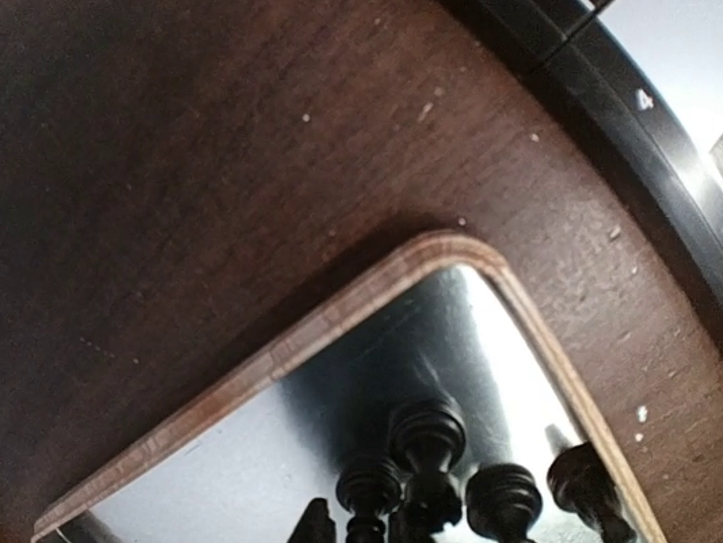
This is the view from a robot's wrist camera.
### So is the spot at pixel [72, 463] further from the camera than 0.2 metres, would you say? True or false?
False.

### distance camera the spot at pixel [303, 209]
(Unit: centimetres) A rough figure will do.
9 centimetres.

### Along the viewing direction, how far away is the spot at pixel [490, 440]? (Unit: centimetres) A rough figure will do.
10 centimetres.

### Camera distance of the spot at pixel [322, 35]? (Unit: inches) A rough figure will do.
3 inches.

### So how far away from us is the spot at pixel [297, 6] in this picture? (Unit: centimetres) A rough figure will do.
8 centimetres.

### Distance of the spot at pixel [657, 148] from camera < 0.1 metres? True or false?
True.

